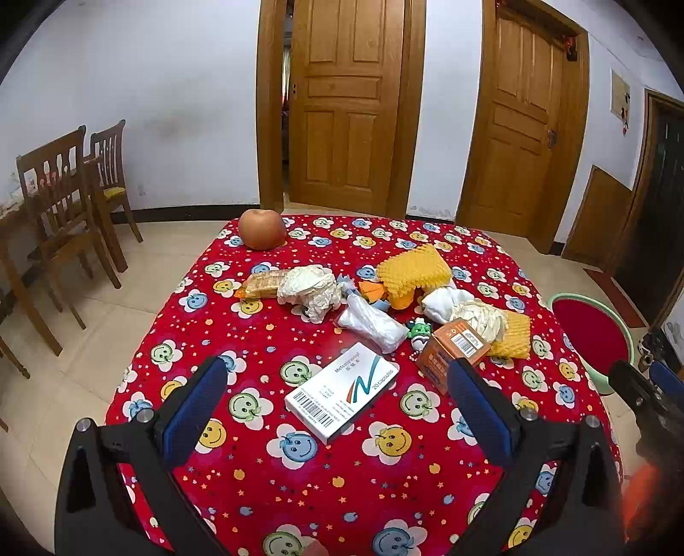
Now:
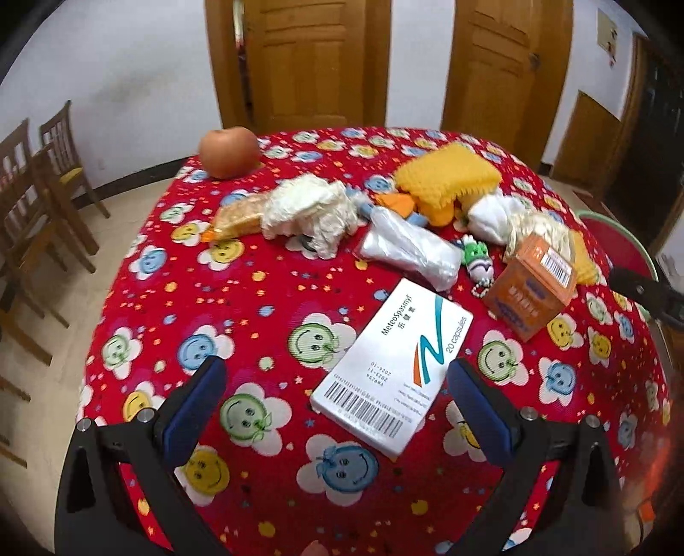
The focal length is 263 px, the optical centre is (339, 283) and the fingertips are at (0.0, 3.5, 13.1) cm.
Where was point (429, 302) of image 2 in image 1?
[370, 358]
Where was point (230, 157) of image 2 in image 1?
[262, 235]
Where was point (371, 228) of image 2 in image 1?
[347, 307]
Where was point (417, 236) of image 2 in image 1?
[375, 316]
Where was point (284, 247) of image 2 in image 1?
[289, 311]
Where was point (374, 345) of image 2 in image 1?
[328, 376]
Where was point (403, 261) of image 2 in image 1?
[363, 331]
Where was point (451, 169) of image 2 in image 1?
[413, 268]
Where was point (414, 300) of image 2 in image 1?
[360, 356]
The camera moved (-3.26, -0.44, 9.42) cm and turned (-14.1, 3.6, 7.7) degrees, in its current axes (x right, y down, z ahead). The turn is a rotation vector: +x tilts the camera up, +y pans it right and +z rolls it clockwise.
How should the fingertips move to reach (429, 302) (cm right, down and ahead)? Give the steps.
Same point in image 1: (370, 358)
Lens distortion: small
With the camera's turn undone = (370, 358) rotated by (14.1, -3.6, -7.7) degrees = (358, 288)
Shift in x = 358 - 429 = -71 px
Pixels from centre = 358 - 339 = 19 px
Depth = (focal length * move right - pixels from centre * move ahead) / shift = (263 * (-3.26) - 19 * 9.42) / (-71) = (-857.38 - 178.98) / (-71) = -1036.36 / (-71) = 14.6 cm
Right of the camera ~ 5.3 cm
Down from the camera ~ 1.1 cm
From the fingertips = (right, down, depth) - fingertips = (5.3, 1.1, 14.6) - (0.0, 3.5, 13.1) = (5.3, -2.4, 1.5) cm
Is that point where the fingertips would close? no
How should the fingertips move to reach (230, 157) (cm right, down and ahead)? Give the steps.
Same point in image 1: (262, 235)
Lens distortion: too large to triangulate
Depth by eye ~ 25.2 cm
Right of the camera ~ -12.1 cm
Down from the camera ~ -14.1 cm
From the fingertips = (right, down, depth) - fingertips = (-12.1, -14.1, 25.2) - (0.0, 3.5, 13.1) = (-12.1, -17.6, 12.1) cm
Is that point where the fingertips would close? no
